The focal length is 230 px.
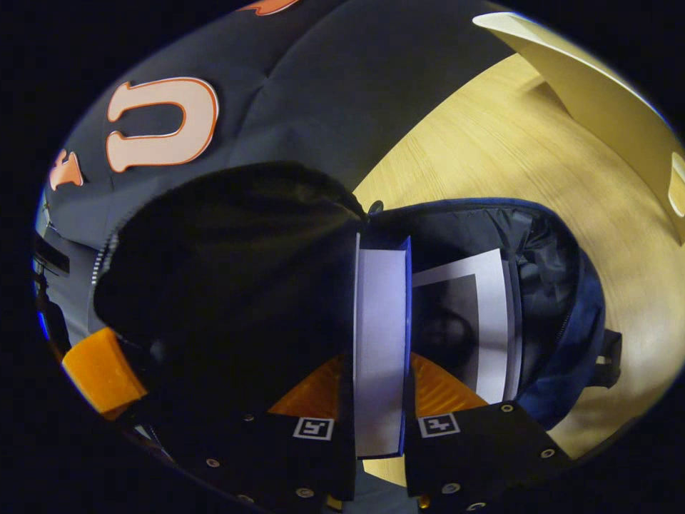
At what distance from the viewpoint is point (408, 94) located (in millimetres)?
297

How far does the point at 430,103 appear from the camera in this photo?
1.023 ft

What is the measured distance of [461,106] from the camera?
243 mm

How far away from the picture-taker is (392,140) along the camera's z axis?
1.380 feet

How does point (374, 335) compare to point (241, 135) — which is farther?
point (241, 135)

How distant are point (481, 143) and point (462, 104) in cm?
11.6

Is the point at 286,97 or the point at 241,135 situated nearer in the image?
the point at 286,97

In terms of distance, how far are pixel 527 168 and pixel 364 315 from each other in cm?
21.3

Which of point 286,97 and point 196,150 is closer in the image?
point 286,97

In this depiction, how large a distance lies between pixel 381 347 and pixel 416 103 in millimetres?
437

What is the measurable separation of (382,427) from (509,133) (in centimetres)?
31.8

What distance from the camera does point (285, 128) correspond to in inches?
14.29

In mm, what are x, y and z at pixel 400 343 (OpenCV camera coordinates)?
(31, 53, 115)

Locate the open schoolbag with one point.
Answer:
(538, 285)

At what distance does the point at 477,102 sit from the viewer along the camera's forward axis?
0.692ft

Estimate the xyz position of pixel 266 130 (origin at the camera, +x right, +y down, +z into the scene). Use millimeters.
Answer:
(-151, -270, 359)

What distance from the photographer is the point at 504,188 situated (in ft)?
0.582

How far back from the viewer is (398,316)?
121 mm

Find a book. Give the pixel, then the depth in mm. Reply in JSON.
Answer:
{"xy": [379, 335], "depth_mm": 117}
